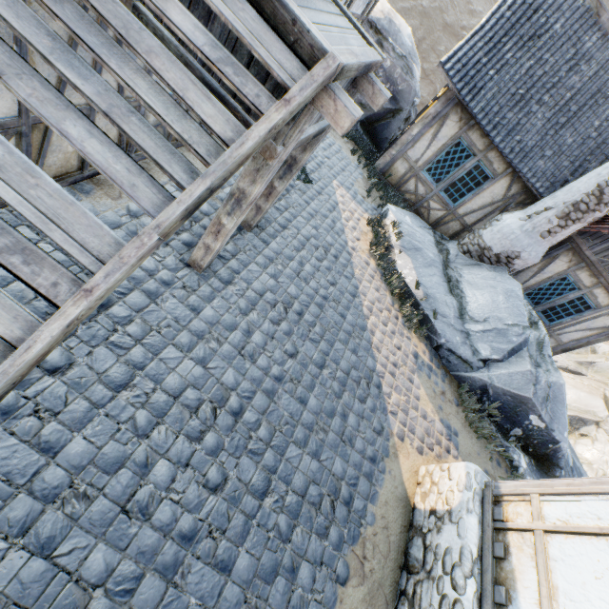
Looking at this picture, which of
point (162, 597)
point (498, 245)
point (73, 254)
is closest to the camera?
point (73, 254)

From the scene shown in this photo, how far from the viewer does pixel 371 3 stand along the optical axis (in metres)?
7.47

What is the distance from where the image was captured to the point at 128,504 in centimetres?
280

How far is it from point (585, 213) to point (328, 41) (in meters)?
8.46

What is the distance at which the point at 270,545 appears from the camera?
334 cm

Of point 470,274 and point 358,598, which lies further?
point 470,274

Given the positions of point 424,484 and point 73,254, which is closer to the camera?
point 73,254

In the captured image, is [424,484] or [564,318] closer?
[424,484]

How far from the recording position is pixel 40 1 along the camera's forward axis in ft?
5.83

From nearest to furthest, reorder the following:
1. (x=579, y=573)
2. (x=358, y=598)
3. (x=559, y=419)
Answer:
(x=579, y=573)
(x=358, y=598)
(x=559, y=419)

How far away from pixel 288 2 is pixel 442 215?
30.2 ft

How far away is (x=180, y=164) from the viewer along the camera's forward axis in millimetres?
2021

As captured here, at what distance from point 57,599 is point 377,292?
6368mm

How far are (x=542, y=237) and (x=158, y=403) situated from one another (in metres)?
9.78

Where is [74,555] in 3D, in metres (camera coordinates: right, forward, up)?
(-1.86, 2.47, -2.03)

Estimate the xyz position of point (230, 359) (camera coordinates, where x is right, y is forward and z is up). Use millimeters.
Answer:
(-983, 4059, -729)

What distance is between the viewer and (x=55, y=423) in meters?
2.75

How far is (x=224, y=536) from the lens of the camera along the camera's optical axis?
313 cm

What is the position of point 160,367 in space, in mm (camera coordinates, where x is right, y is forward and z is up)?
(-1652, 3490, -725)

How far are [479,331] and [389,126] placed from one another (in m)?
7.72

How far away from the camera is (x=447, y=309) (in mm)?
7688

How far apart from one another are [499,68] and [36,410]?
1119 cm

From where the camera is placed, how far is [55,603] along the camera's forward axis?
2301 mm
